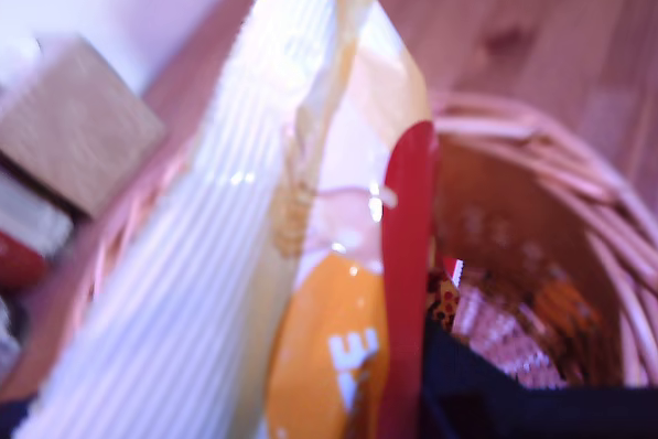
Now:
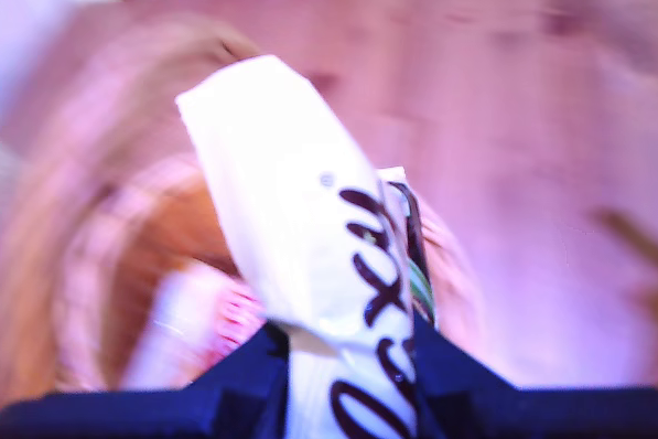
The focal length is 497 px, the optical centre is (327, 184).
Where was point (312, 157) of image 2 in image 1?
moved
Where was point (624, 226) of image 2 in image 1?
out of view
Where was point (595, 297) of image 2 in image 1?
out of view
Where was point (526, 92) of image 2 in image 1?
out of view
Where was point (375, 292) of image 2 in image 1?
moved
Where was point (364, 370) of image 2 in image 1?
moved
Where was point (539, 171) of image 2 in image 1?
out of view
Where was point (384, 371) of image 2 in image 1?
moved
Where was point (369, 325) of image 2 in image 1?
moved
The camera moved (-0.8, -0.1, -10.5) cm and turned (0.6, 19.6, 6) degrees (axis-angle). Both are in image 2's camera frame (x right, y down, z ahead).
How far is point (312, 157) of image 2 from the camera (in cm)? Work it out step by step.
In image 1: it moved, so can't triangulate
Estimated depth: about 8.8 cm
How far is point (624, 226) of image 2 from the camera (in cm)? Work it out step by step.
In image 1: out of view, so can't triangulate
Estimated depth: about 34.8 cm
